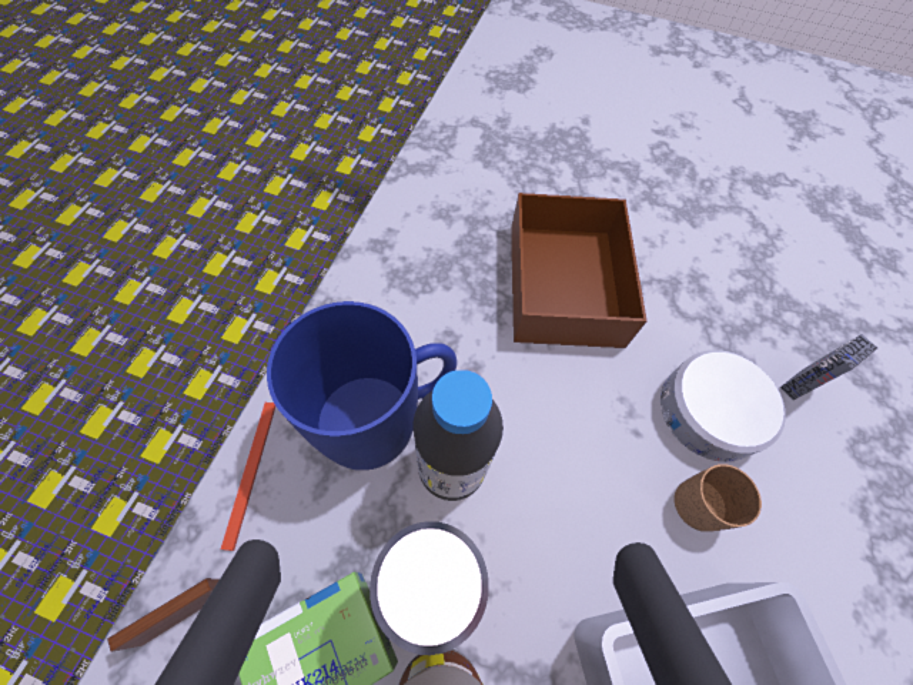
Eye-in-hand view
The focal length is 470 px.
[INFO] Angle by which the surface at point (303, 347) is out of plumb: 1 deg
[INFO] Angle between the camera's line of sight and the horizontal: 62 deg
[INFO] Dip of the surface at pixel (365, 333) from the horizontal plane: 89 deg
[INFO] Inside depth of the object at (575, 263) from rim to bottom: 45 millimetres
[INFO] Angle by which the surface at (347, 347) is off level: 87 deg
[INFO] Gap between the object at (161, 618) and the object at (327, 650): 33 millimetres
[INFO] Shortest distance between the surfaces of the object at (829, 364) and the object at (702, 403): 29 millimetres
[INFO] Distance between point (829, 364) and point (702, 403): 100 millimetres
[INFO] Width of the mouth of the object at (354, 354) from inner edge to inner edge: 82 millimetres
